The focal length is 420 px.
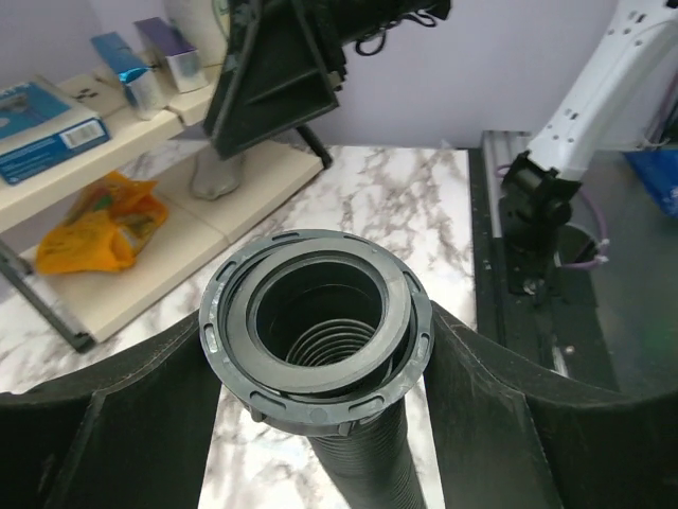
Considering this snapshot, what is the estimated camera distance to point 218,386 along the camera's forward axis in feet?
0.453

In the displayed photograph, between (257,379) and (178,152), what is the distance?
857 mm

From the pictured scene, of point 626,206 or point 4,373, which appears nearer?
point 4,373

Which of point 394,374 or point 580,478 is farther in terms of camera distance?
point 394,374

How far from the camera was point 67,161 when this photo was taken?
44.9cm

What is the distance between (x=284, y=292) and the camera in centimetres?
14.5

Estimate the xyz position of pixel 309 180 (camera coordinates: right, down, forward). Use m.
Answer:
(-0.060, -0.147, 0.775)

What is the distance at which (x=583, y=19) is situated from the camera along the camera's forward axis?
66.6 centimetres

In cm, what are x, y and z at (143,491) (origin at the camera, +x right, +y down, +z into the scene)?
(-4.2, 4.8, 8.6)

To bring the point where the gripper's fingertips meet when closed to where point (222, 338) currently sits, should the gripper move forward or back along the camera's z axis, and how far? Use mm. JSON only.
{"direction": "back", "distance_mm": 32}

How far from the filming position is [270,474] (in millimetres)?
440

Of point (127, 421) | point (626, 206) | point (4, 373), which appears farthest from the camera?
point (626, 206)

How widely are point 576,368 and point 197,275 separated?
0.534 metres

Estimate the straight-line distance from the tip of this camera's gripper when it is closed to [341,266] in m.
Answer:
0.018

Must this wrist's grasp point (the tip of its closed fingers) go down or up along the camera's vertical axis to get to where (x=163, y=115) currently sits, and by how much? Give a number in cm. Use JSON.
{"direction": "up", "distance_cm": 19.6}

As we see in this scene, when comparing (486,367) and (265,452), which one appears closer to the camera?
(486,367)

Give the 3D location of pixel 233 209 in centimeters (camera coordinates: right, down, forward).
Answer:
(-18.1, -8.4, 69.4)

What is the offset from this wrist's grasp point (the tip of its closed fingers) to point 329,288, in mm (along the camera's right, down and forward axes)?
(2, -8, 2)

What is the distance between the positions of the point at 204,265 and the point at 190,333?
1.841 feet

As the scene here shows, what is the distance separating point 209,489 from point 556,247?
0.562m

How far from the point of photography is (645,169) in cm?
68.6

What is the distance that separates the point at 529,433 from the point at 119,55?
0.619 m

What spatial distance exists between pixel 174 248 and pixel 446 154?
0.527m

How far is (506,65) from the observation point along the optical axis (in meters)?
0.735

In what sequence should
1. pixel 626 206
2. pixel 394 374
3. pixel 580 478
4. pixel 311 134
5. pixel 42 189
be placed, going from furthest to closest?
pixel 311 134 > pixel 626 206 > pixel 42 189 > pixel 394 374 > pixel 580 478

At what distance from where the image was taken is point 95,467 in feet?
0.227

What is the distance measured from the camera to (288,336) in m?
0.157
